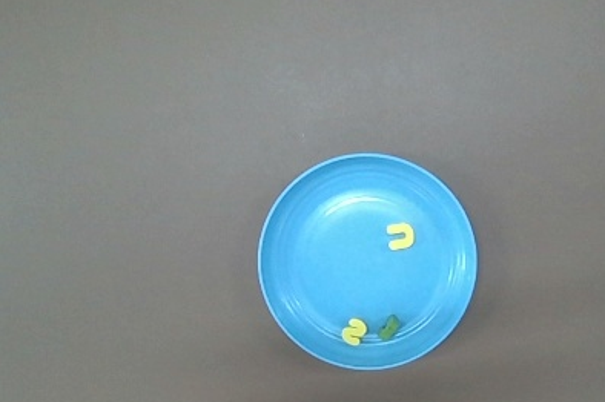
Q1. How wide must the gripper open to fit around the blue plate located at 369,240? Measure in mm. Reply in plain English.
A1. The physical width of the blue plate located at 369,240 comes out to 197 millimetres.

